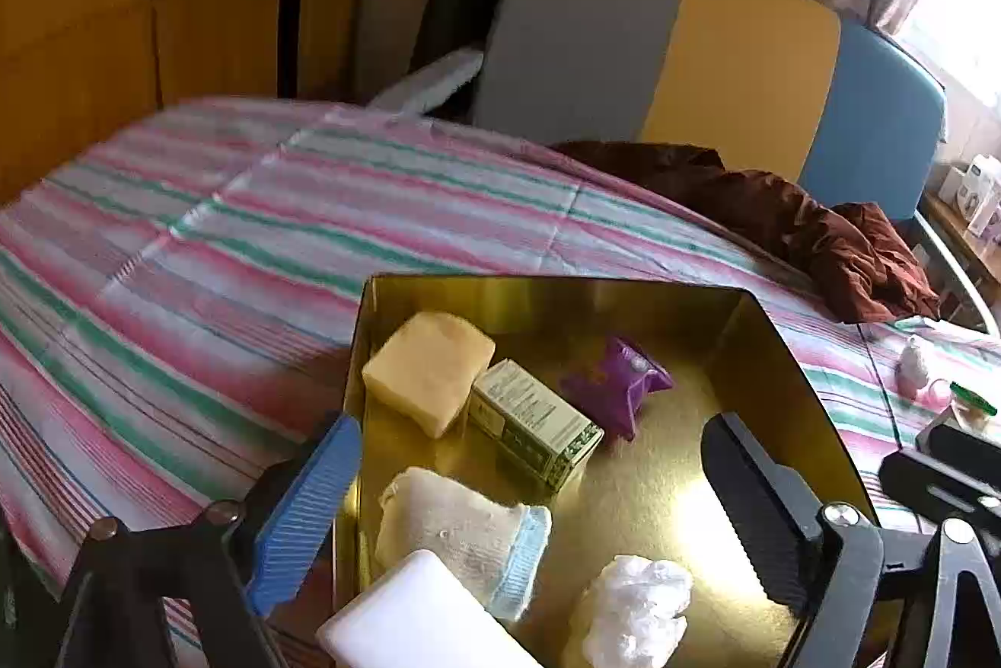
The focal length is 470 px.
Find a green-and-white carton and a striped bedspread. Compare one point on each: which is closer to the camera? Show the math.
Green-and-white carton: at (537, 426), depth ≈ 23.6 cm
Striped bedspread: at (152, 239), depth ≈ 32.0 cm
Compare the depths: 23.6 < 32.0
Closer to the camera: green-and-white carton
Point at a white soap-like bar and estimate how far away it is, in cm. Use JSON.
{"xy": [441, 650], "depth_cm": 12.9}
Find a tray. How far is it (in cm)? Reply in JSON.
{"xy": [776, 353], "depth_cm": 29.1}
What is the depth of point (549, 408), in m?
0.247
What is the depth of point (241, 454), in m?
0.215
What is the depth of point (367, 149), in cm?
49.5
